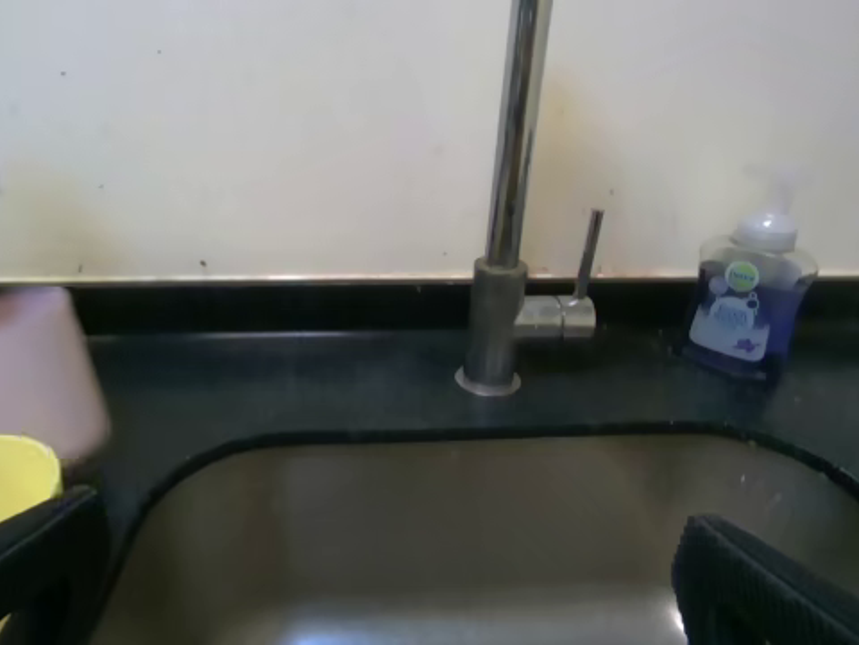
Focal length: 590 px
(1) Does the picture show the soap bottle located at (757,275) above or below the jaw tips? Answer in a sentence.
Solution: In the picture, the soap bottle located at (757,275) is above the jaw tips.
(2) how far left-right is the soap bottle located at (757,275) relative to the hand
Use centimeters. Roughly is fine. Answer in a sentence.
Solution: The off-center distance of the soap bottle located at (757,275) from the gripper centerline is 24 centimeters to the right.
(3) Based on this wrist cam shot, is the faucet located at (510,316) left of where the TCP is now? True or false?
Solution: False.
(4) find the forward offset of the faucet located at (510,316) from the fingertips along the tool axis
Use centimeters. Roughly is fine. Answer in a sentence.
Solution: In the pointing direction, the distance still to close between the jaws and the faucet located at (510,316) is 26 centimeters.
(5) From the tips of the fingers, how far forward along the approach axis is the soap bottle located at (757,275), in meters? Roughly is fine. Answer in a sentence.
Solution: The along-axis distance from the fingertips to the soap bottle located at (757,275) works out to 0.31 meters.
